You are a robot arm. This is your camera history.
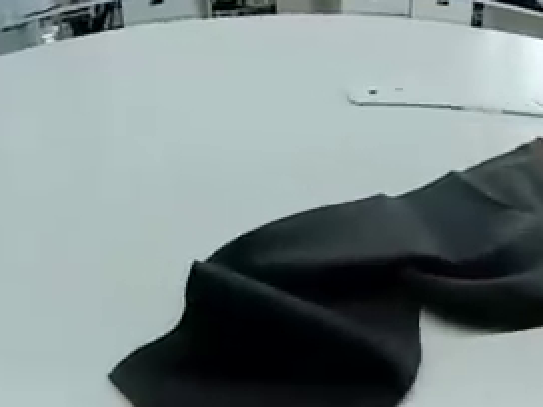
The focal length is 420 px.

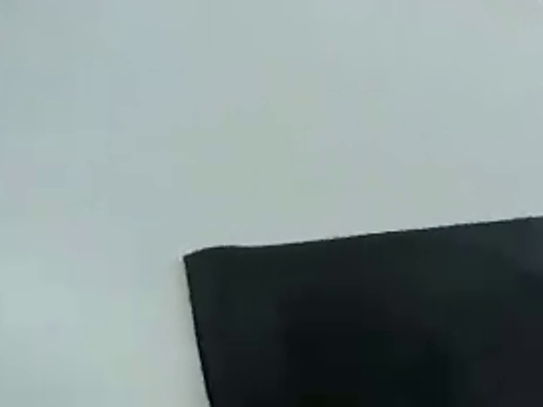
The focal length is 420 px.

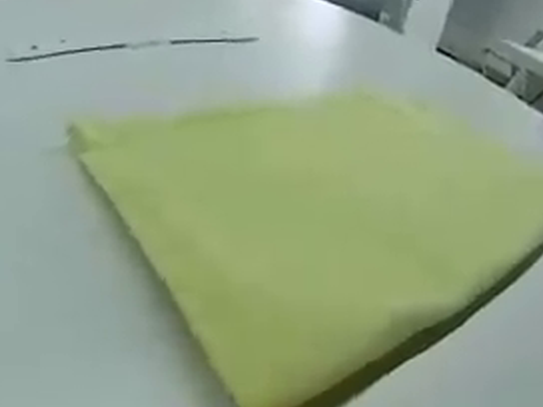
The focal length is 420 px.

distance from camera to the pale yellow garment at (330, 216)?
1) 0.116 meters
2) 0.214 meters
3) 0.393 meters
2) 0.214 meters
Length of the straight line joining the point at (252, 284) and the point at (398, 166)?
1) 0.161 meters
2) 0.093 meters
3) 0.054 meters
1) 0.161 meters
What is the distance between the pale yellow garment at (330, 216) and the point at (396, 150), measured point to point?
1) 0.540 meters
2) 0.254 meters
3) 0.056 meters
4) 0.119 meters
4) 0.119 meters
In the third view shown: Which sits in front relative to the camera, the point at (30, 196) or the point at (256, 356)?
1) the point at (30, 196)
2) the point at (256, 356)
2) the point at (256, 356)
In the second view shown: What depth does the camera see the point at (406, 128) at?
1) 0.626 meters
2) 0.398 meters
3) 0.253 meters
3) 0.253 meters
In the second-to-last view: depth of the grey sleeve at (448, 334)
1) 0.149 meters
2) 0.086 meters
1) 0.149 meters
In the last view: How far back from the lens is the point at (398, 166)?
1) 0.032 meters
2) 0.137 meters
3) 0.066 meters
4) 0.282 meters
4) 0.282 meters
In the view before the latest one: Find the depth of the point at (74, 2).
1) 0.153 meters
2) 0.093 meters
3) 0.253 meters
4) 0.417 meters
4) 0.417 meters
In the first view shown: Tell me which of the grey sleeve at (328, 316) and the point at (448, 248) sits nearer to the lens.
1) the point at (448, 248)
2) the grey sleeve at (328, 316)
2) the grey sleeve at (328, 316)
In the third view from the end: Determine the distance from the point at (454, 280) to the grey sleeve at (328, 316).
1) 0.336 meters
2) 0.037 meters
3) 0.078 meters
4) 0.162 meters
3) 0.078 meters
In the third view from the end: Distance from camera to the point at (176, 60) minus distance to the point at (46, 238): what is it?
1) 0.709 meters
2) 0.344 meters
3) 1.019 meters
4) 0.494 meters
2) 0.344 meters
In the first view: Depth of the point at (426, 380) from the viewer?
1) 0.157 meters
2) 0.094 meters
1) 0.157 meters
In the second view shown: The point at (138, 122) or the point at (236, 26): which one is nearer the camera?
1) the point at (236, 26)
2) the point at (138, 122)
2) the point at (138, 122)
